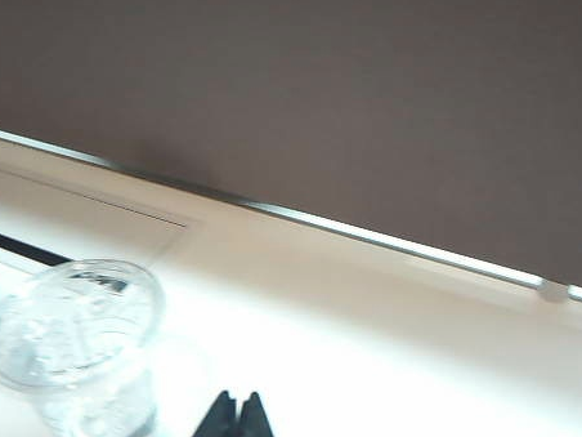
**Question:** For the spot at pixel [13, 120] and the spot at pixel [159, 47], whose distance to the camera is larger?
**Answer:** My answer is the spot at pixel [13, 120].

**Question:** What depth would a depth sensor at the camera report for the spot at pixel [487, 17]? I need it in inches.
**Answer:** That's 13.9 inches.

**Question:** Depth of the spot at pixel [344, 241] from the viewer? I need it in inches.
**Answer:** Somewhere near 21.0 inches.

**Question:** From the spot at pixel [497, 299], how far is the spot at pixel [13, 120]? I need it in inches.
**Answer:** I get 21.0 inches.

